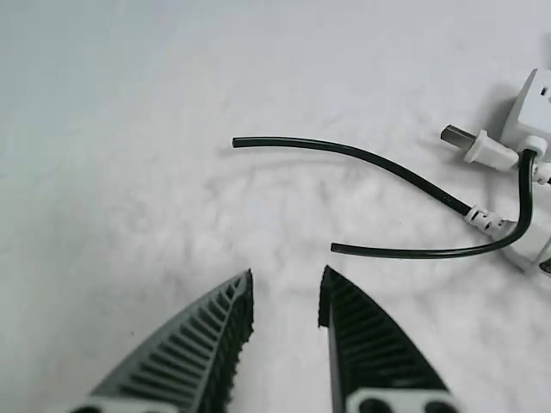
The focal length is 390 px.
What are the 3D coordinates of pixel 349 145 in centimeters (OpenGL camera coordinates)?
(3.7, 2.6, -17.9)

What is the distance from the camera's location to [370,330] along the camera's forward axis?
98mm

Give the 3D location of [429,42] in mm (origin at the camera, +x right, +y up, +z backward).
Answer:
(82, 82, -201)

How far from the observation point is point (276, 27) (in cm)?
20.9

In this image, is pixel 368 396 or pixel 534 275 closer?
pixel 368 396

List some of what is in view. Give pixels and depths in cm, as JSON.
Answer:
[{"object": "white outlet", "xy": [535, 95], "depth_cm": 18.0}, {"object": "loose plug", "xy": [474, 148], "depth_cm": 17.3}]

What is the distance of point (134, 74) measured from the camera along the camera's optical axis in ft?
0.660

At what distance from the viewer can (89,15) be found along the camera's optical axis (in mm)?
219

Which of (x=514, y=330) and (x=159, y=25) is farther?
(x=159, y=25)

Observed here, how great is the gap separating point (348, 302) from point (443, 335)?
0.200ft

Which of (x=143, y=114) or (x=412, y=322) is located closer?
(x=412, y=322)

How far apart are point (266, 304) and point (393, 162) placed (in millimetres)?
83

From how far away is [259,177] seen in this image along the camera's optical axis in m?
0.175

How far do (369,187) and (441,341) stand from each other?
0.218 ft

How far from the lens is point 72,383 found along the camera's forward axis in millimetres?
144

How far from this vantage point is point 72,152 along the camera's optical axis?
184mm

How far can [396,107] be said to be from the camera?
187 millimetres

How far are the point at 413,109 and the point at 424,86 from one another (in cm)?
1.5
